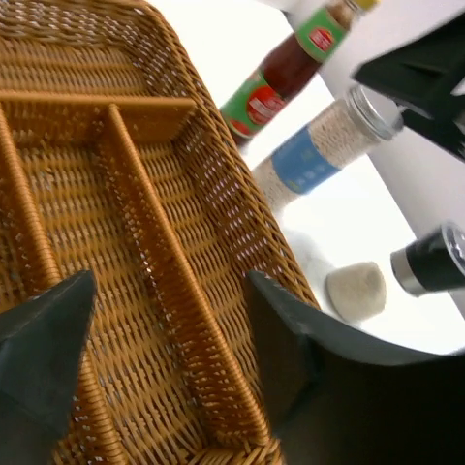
Query: How far is the sauce bottle @ (282, 75) in front of your fingers, counting only the gripper's forward direction? [cm]
Result: 26.9
Query: depth from camera for the wicker tray @ (46, 184)
[cm]
Result: 27.9
Query: teleop check: sideways distance from claw to the silver-lidded jar @ (442, 261)? [cm] Count right as positive.
Result: 23.2
